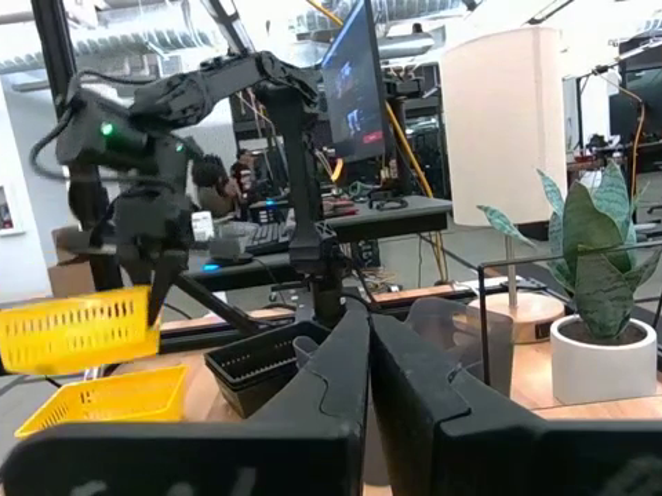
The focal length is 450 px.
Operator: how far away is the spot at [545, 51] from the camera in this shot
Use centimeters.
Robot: 51.8 cm
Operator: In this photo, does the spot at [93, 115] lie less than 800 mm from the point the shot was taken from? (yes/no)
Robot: yes
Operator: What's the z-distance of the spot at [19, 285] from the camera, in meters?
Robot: 3.933 m
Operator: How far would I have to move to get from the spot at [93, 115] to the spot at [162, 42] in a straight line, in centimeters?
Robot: 398.2 cm
